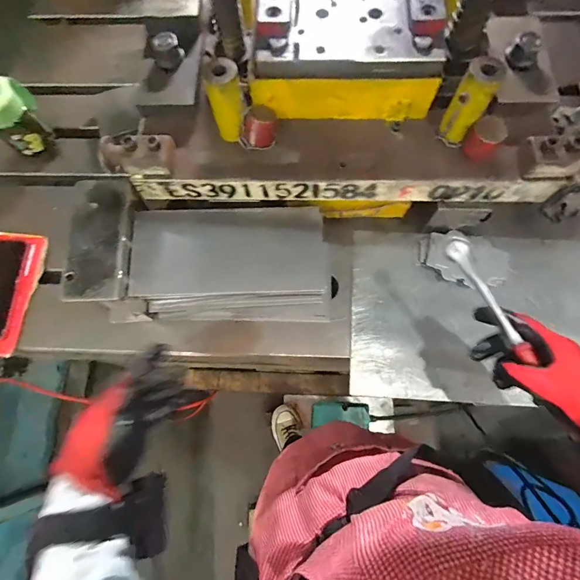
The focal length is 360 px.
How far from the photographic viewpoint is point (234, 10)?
44.5cm

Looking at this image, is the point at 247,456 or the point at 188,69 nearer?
the point at 188,69

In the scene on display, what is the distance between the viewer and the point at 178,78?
0.497 m

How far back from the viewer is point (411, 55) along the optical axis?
16.39 inches

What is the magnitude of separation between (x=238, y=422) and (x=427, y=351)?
0.912m

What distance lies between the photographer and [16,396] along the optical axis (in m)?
1.046

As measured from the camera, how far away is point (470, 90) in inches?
16.15

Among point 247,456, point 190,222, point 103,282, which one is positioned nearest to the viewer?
point 103,282

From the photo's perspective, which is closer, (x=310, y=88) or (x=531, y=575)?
(x=531, y=575)

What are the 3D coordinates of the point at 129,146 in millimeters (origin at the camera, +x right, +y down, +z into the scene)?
(-201, -179, 450)

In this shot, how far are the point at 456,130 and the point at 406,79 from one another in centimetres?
9.2

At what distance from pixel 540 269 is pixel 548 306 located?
0.060 metres

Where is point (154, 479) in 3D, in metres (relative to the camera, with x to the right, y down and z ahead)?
(-0.141, 0.197, 0.375)

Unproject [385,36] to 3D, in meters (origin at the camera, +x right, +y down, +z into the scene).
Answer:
(0.114, -0.304, 0.431)

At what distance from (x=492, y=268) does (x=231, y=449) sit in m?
1.041

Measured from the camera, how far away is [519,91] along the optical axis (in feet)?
1.620

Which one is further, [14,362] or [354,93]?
[14,362]

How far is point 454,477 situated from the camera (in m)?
0.426

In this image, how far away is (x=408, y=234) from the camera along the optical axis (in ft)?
1.915

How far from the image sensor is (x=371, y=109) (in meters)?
0.484

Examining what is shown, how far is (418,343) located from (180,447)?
1177 mm

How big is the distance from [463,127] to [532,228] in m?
0.241

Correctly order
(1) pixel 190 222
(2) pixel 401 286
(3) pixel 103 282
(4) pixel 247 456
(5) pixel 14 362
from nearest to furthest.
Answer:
1. (3) pixel 103 282
2. (1) pixel 190 222
3. (2) pixel 401 286
4. (5) pixel 14 362
5. (4) pixel 247 456
